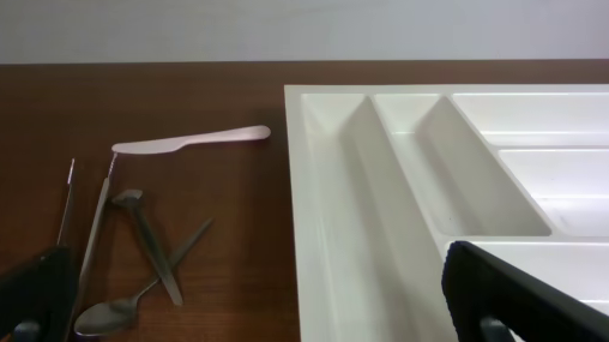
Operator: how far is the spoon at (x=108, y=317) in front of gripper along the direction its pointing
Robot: Approx. 0.106 m.
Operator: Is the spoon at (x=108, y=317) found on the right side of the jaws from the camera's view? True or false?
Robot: False.
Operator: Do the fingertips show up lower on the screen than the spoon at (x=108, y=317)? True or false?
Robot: False.
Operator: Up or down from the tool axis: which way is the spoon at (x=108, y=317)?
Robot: Down.
